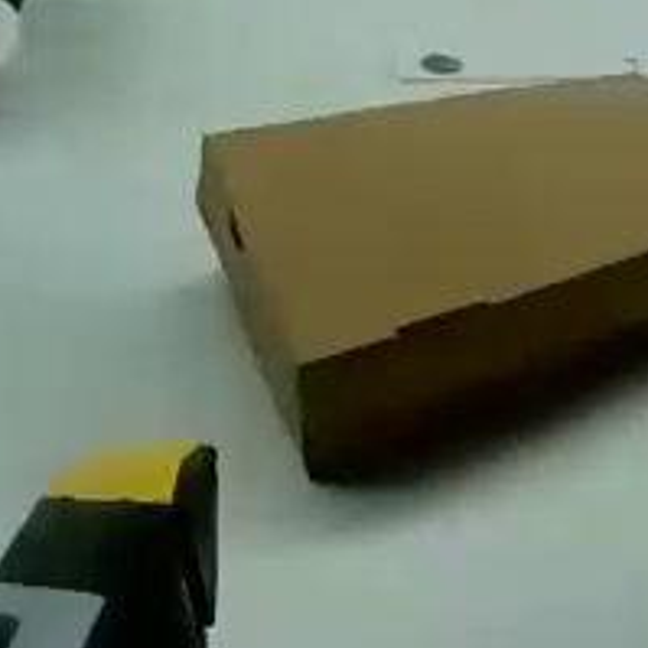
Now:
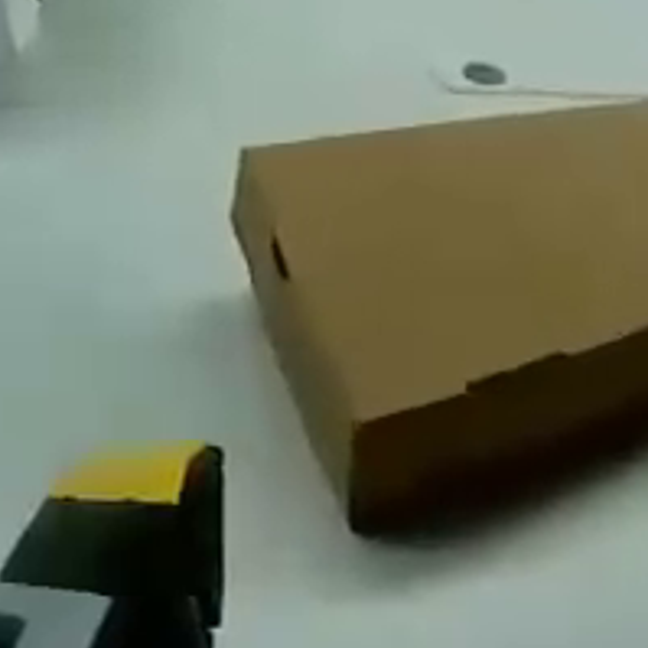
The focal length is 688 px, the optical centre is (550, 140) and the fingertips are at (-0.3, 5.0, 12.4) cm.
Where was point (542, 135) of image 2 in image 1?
[488, 112]
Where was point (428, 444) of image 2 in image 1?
[372, 389]
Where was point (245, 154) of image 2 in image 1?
[207, 141]
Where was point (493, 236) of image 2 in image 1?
[431, 202]
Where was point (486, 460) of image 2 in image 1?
[432, 405]
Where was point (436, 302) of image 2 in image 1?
[375, 261]
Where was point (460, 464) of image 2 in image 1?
[407, 408]
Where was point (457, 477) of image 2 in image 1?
[407, 422]
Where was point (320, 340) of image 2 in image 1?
[271, 300]
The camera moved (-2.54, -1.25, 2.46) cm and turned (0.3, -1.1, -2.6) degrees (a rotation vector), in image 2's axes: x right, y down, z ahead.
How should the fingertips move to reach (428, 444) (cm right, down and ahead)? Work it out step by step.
Match in image 1: (372, 389)
Lens distortion: too large to triangulate
Depth by eye ≈ 22.5 cm
Right of the camera ≈ -4.3 cm
Down from the camera ≈ 10.8 cm
From the fingertips = (right, down, depth) − fingertips = (-4.3, 10.8, 22.5) − (-0.3, 5.0, 12.4) = (-4.0, 5.8, 10.1) cm
Would the fingertips close on that exact spot? no
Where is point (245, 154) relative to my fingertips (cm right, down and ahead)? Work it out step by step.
Match in image 1: (207, 141)
Lens distortion: too large to triangulate
Depth by eye ≈ 29.2 cm
Right of the camera ≈ -13.9 cm
Down from the camera ≈ 0.6 cm
From the fingertips = (right, down, depth) − fingertips = (-13.9, 0.6, 29.2) − (-0.3, 5.0, 12.4) = (-13.6, -4.4, 16.8) cm
Would the fingertips close on that exact spot? no
